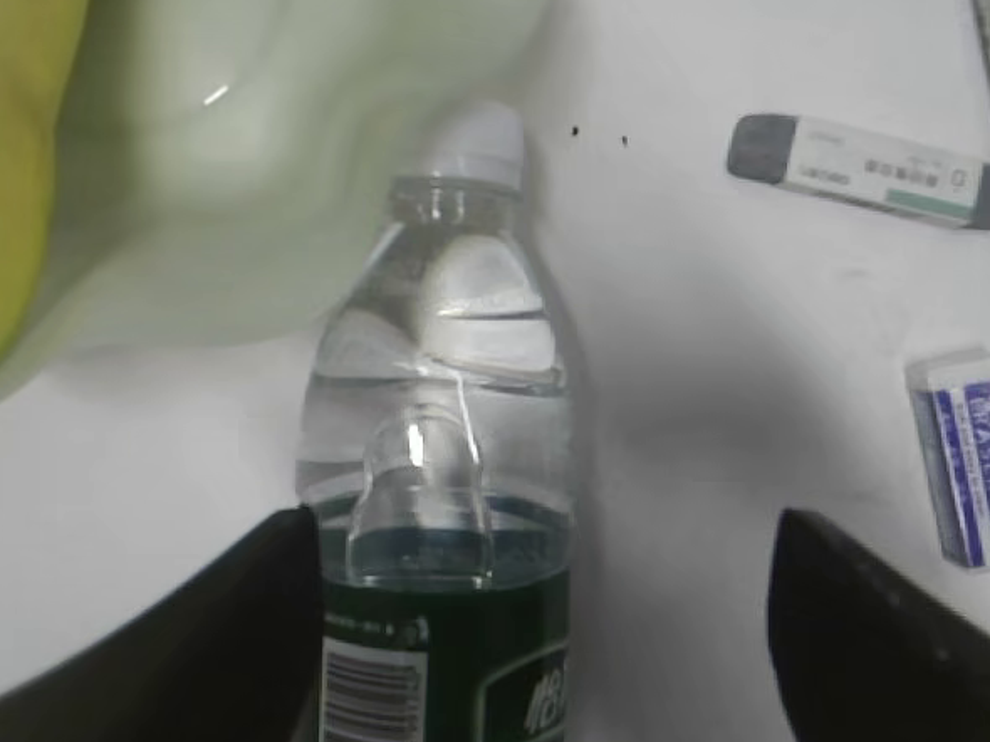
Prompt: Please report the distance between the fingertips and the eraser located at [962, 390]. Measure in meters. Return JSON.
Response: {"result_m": 0.13}

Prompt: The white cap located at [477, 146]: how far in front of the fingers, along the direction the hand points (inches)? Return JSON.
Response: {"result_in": 3}

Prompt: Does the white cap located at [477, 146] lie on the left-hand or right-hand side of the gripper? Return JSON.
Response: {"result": "left"}

